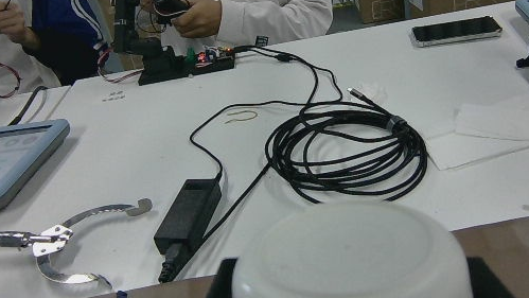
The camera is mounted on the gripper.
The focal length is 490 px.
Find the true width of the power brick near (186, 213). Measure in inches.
2.1 inches.

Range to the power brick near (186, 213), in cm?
60.0 centimetres.

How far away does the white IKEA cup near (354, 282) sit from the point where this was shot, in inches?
4.3 inches.

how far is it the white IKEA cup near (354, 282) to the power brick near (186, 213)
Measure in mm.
527 millimetres.

